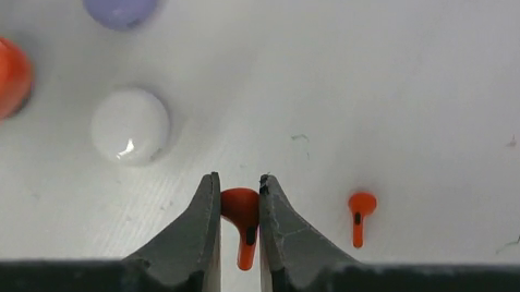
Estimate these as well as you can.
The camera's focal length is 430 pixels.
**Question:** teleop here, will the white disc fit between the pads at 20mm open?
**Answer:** No

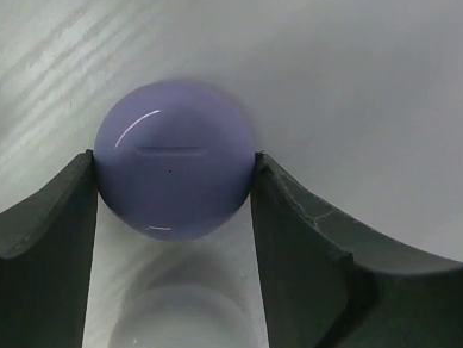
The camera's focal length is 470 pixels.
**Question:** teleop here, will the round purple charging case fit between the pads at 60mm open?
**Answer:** Yes

